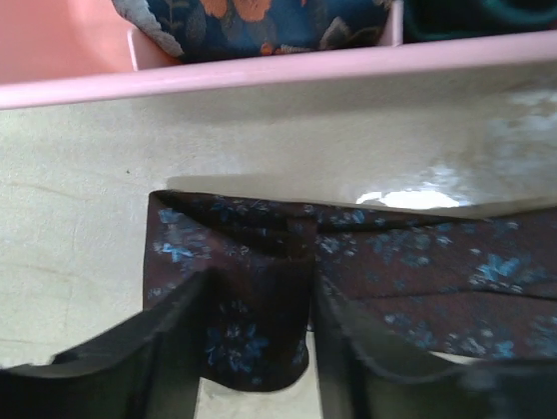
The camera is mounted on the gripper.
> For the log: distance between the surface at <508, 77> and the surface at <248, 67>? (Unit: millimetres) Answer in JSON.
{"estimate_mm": 124}
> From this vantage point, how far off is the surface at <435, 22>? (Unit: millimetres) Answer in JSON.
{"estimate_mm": 97}
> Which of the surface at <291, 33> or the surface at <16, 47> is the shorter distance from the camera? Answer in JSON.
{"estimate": "surface at <291, 33>"}
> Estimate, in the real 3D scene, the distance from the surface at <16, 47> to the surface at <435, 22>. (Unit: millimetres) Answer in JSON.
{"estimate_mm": 125}
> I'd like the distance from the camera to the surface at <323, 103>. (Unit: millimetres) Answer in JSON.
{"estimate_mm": 165}
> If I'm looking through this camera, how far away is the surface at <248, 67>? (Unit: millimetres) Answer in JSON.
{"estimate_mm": 83}
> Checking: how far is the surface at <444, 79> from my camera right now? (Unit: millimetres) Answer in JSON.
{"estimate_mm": 157}
